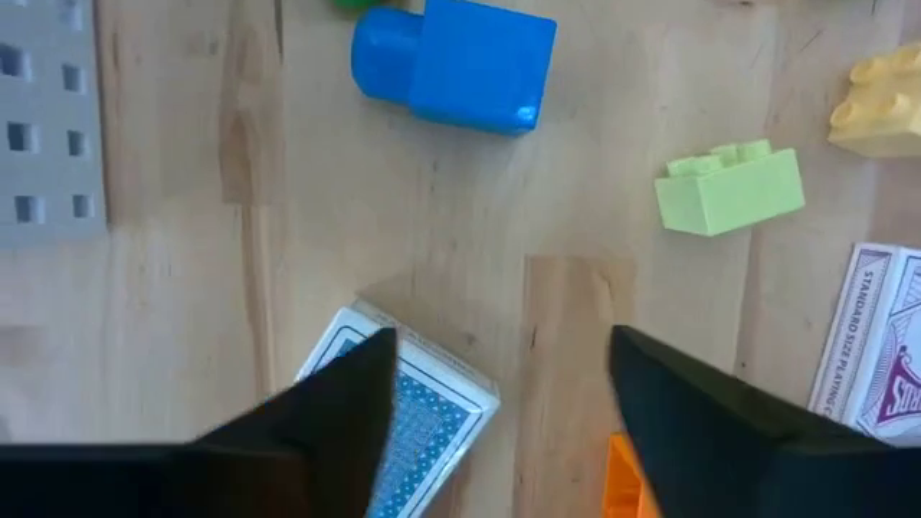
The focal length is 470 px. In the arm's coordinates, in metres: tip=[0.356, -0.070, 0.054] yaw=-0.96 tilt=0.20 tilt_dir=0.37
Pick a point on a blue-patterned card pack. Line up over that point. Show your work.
Blue-patterned card pack: at (425, 417)
Going straight down, the gripper lands at: (483, 287)
Error right in the picture ≈ -0.023 m
Error up in the picture ≈ -0.039 m
Picture right, in the arm's axes = (cos(yaw), sin(yaw)) = (cos(-0.96), sin(-0.96)) = (0.574, -0.819)
Picture up, in the arm's axes = (-sin(yaw), cos(yaw)) = (0.819, 0.574)
Move = error right × picture right + error up × picture up = -0.023 × (0.574, -0.819) + (-0.039) × (0.819, 0.574) = (-0.045, -0.004) m
Target = tip + move = (0.356, -0.070) + (-0.045, -0.004) = (0.311, -0.074) m
Length of the move = √((-0.045)² + (-0.004)²) = 0.045 m
Lined up already (within 0.02 m)? 0.045 ≥ 0.02, so no
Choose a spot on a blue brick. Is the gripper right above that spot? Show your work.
Blue brick: at (458, 65)
Going straight down, the gripper lands at: (483, 287)
Error right in the picture ≈ -0.011 m
Error up in the picture ≈ 0.072 m
Picture right, in the arm's axes = (cos(yaw), sin(yaw)) = (cos(-0.96), sin(-0.96)) = (0.574, -0.819)
Picture up, in the arm's axes = (-sin(yaw), cos(yaw)) = (0.819, 0.574)
Move = error right × picture right + error up × picture up = -0.011 × (0.574, -0.819) + 0.072 × (0.819, 0.574) = (0.053, 0.050) m
Target = tip + move = (0.356, -0.070) + (0.053, 0.050) = (0.409, -0.020) m
Length of the move = √(0.053² + 0.050²) = 0.073 m
Lined up (within 0.02 m)? 0.073 ≥ 0.02, so no
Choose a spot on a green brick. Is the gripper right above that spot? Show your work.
Green brick: at (730, 187)
Going straight down, the gripper lands at: (483, 287)
Error right in the picture ≈ 0.073 m
Error up in the picture ≈ 0.037 m
Picture right, in the arm's axes = (cos(yaw), sin(yaw)) = (cos(-0.96), sin(-0.96)) = (0.574, -0.819)
Picture up, in the arm's axes = (-sin(yaw), cos(yaw)) = (0.819, 0.574)
Move = error right × picture right + error up × picture up = 0.073 × (0.574, -0.819) + 0.037 × (0.819, 0.574) = (0.072, -0.039) m
Target = tip + move = (0.356, -0.070) + (0.072, -0.039) = (0.428, -0.109) m
Length of the move = √(0.072² + (-0.039)²) = 0.082 m
Lined up (within 0.02 m)? 0.082 ≥ 0.02, so no
